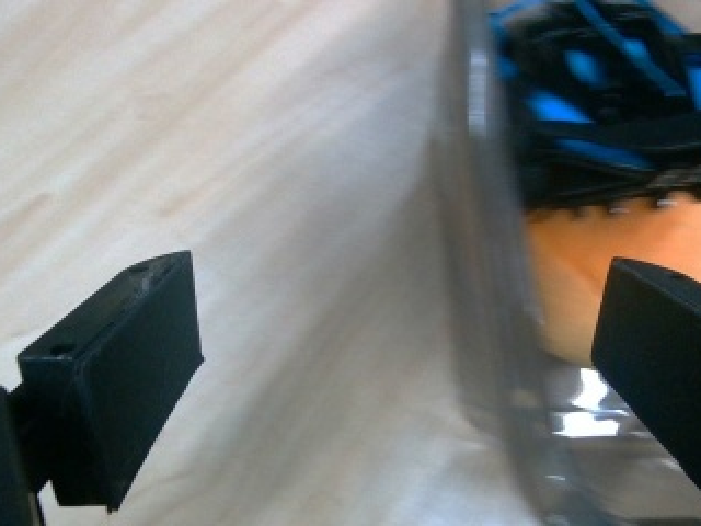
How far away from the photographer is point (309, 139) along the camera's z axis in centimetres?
26.6

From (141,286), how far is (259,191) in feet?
0.58

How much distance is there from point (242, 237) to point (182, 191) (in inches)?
1.68

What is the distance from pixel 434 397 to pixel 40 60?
295mm

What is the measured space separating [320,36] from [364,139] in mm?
75

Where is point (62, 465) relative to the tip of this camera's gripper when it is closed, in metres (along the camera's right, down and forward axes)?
(-0.051, 0.021, -0.047)

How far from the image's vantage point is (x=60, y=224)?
0.822 feet

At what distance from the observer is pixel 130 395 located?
0.07 meters

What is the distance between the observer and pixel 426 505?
0.697 ft

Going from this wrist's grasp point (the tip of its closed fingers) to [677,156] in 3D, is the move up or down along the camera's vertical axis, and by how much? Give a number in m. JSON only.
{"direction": "up", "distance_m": 0.038}

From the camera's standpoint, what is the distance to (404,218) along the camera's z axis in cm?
25.2

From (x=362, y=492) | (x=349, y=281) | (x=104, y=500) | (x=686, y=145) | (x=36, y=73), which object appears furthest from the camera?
(x=36, y=73)

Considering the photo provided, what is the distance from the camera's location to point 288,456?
0.22m

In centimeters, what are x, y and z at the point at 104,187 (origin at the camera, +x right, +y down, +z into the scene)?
(-13.3, -4.1, 25.7)

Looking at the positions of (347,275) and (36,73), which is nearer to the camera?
(347,275)

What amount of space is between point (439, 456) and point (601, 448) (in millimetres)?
76

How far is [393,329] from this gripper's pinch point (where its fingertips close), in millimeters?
125

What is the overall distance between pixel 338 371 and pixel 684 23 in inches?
11.77

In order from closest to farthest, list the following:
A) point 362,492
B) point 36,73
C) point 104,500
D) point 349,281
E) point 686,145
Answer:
point 104,500, point 686,145, point 362,492, point 349,281, point 36,73

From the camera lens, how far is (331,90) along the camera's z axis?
275mm

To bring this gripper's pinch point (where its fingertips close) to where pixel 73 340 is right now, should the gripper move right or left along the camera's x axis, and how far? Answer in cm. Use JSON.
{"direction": "left", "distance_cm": 5.0}

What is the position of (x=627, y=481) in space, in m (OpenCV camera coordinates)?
(0.127, 0.100, 0.215)

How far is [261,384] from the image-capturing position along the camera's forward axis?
0.23 meters

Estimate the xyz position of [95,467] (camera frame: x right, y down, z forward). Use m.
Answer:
(-0.036, 0.029, 0.067)

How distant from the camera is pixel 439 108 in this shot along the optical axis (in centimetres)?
27.2

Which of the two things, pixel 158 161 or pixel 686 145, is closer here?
pixel 686 145

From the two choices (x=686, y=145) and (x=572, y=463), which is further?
(x=572, y=463)
